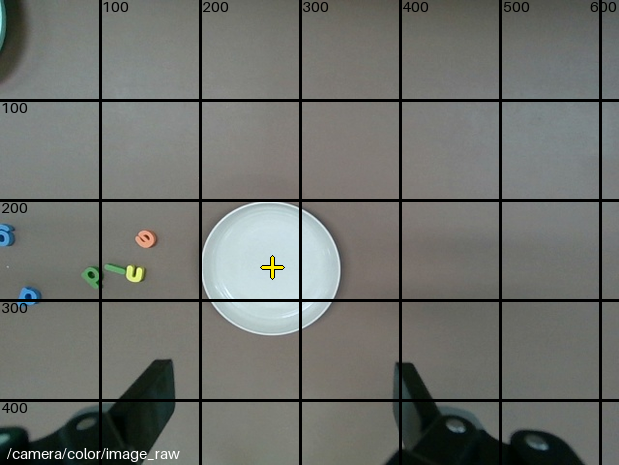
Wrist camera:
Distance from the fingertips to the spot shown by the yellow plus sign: 39.6 centimetres.
